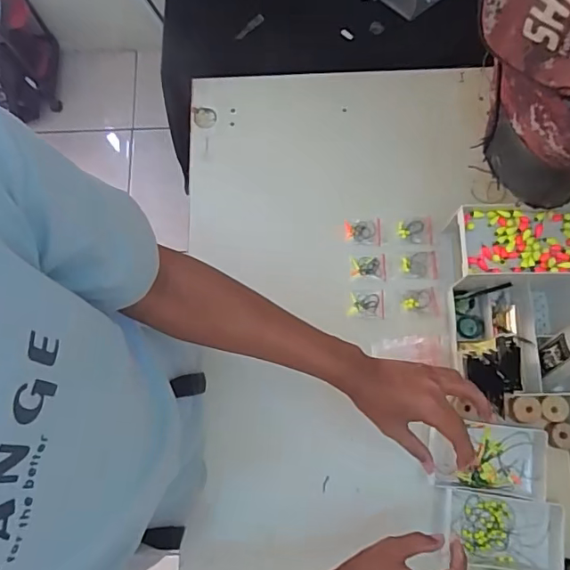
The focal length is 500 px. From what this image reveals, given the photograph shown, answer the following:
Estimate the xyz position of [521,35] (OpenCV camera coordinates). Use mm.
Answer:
(203, -214, 431)

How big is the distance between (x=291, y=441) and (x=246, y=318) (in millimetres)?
265

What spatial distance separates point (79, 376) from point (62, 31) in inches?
57.88

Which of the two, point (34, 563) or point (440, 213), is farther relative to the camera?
point (440, 213)

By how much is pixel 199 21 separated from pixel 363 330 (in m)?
0.55

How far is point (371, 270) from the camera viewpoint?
69.3cm

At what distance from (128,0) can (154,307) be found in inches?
45.27

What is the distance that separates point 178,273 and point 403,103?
0.51 meters

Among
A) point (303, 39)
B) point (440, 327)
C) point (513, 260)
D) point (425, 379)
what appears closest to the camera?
point (425, 379)

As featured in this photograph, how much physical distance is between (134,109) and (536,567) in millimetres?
1453

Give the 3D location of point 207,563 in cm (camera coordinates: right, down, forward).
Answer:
(-9.4, 33.8, 61.0)

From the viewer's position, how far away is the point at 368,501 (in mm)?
628

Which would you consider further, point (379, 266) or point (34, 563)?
point (379, 266)

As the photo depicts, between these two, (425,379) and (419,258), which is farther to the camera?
(419,258)

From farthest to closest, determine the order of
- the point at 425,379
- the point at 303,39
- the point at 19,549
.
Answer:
the point at 303,39 > the point at 425,379 > the point at 19,549

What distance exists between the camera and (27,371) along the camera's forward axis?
27.2cm

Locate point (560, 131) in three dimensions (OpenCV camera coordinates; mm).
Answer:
(262, -146, 477)

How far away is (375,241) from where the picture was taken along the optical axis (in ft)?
2.30

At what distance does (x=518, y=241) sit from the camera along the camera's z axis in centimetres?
61.1

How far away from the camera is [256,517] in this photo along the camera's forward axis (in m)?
0.64

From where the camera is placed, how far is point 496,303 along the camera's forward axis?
679 mm

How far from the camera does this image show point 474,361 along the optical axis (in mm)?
561

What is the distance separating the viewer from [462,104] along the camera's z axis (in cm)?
75.5
